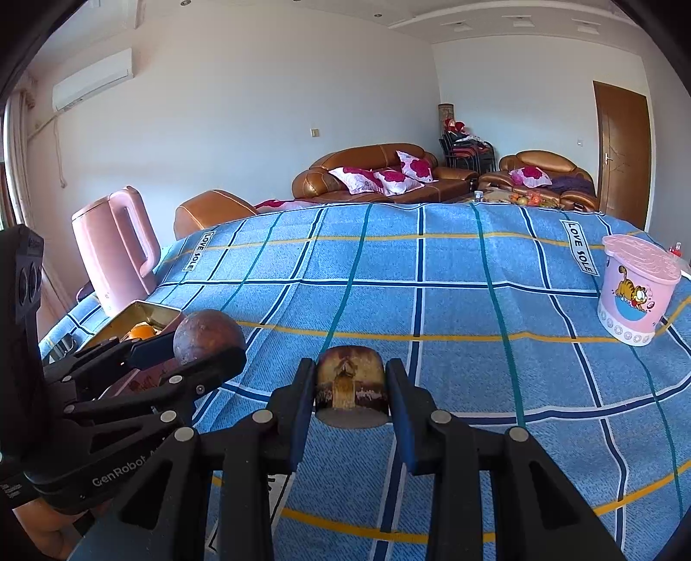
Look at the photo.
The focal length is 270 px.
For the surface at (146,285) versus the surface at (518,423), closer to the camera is the surface at (518,423).
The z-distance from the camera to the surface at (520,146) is 2726 millimetres.
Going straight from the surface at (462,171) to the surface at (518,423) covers 3437 millimetres.
